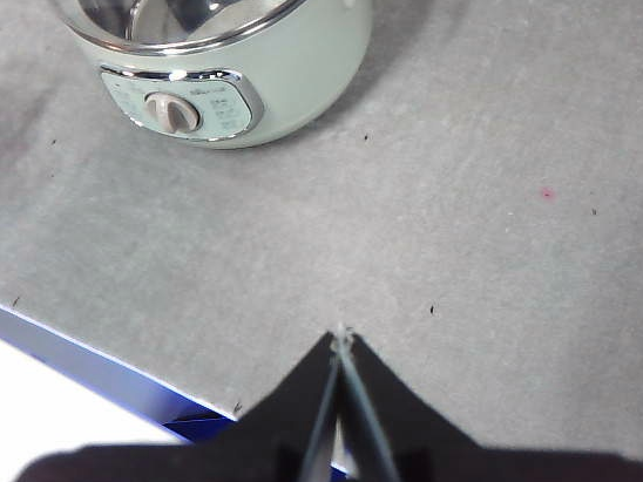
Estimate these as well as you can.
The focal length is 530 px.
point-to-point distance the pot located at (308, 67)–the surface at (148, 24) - 17cm
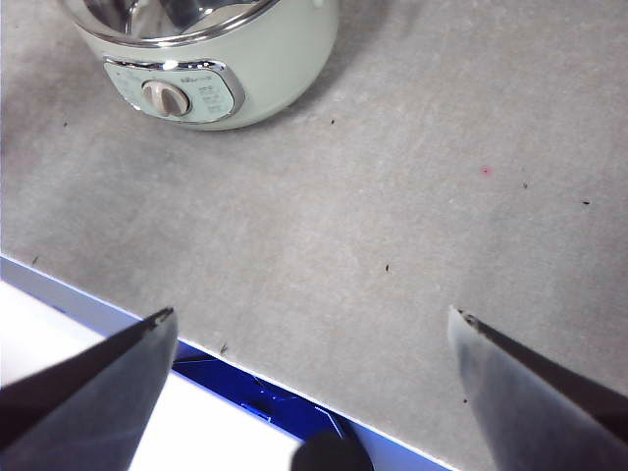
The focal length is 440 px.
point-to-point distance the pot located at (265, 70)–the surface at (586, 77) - 31cm
